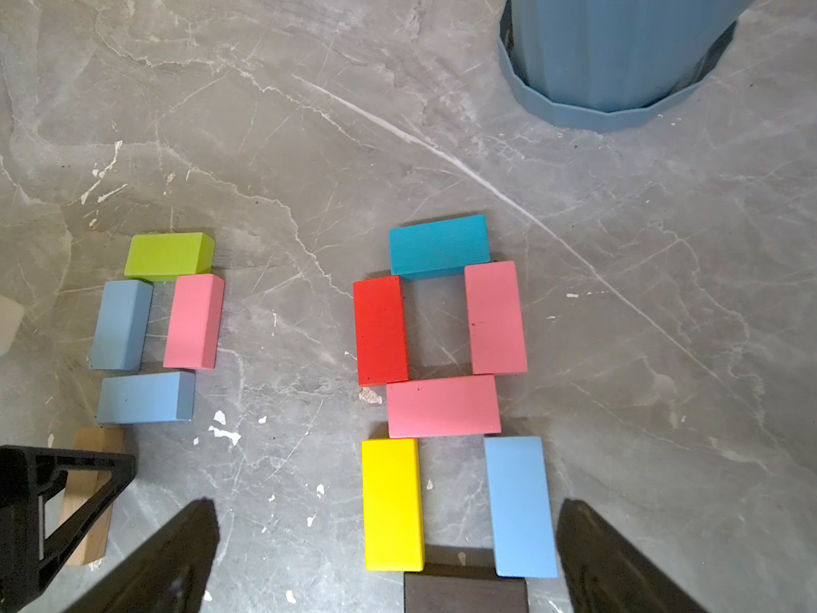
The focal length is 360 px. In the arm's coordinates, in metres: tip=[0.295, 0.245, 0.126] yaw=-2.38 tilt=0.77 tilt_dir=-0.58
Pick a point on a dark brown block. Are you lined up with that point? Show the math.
Dark brown block: pixel (467, 603)
Spot straight below the gripper: (424, 470)
Gap right in the image ~ 0.020 m
Gap up in the image ~ -0.055 m
Image right, in the arm's axes = (cos(yaw), sin(yaw)) = (cos(-2.38), sin(-2.38)) = (-0.724, -0.690)
Image up, in the arm's axes = (-sin(yaw), cos(yaw)) = (0.690, -0.724)
Move = gap right * image right + gap up * image up = 0.020 * (-0.724, -0.690) + (-0.055) * (0.690, -0.724) = (-0.052, 0.026) m
New position = tip + move = (0.295, 0.245) + (-0.052, 0.026) = (0.243, 0.271) m
Length of the move = sqrt((-0.052)**2 + 0.026**2) = 0.058 m
Lined up (within 0.02 m)? 0.058 >= 0.02, so no
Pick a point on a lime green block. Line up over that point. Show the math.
Lime green block: pixel (169, 255)
Spot straight below the gripper: (424, 470)
Gap right in the image ~ -0.176 m
Gap up in the image ~ 0.130 m
Image right, in the arm's axes = (cos(yaw), sin(yaw)) = (cos(-2.38), sin(-2.38)) = (-0.724, -0.690)
Image up, in the arm's axes = (-sin(yaw), cos(yaw)) = (0.690, -0.724)
Move = gap right * image right + gap up * image up = -0.176 * (-0.724, -0.690) + 0.130 * (0.690, -0.724) = (0.217, 0.027) m
New position = tip + move = (0.295, 0.245) + (0.217, 0.027) = (0.512, 0.272) m
Length of the move = sqrt(0.217**2 + 0.027**2) = 0.219 m
Lined up to begin with (within 0.02 m)? 0.219 >= 0.02, so no
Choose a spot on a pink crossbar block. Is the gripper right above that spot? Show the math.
Pink crossbar block: pixel (452, 416)
Spot straight below the gripper: (424, 470)
Gap right in the image ~ 0.018 m
Gap up in the image ~ 0.027 m
Image right, in the arm's axes = (cos(yaw), sin(yaw)) = (cos(-2.38), sin(-2.38)) = (-0.724, -0.690)
Image up, in the arm's axes = (-sin(yaw), cos(yaw)) = (0.690, -0.724)
Move = gap right * image right + gap up * image up = 0.018 * (-0.724, -0.690) + 0.027 * (0.690, -0.724) = (0.006, -0.032) m
New position = tip + move = (0.295, 0.245) + (0.006, -0.032) = (0.301, 0.213) m
Length of the move = sqrt(0.006**2 + (-0.032)**2) = 0.033 m
Lined up (within 0.02 m)? 0.033 >= 0.02, so no
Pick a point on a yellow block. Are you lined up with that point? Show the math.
Yellow block: pixel (393, 524)
Spot straight below the gripper: (424, 470)
Gap right in the image ~ -0.016 m
Gap up in the image ~ -0.024 m
Image right, in the arm's axes = (cos(yaw), sin(yaw)) = (cos(-2.38), sin(-2.38)) = (-0.724, -0.690)
Image up, in the arm's axes = (-sin(yaw), cos(yaw)) = (0.690, -0.724)
Move = gap right * image right + gap up * image up = -0.016 * (-0.724, -0.690) + (-0.024) * (0.690, -0.724) = (-0.005, 0.028) m
New position = tip + move = (0.295, 0.245) + (-0.005, 0.028) = (0.290, 0.273) m
Length of the move = sqrt((-0.005)**2 + 0.028**2) = 0.028 m
Lined up (within 0.02 m)? 0.028 >= 0.02, so no
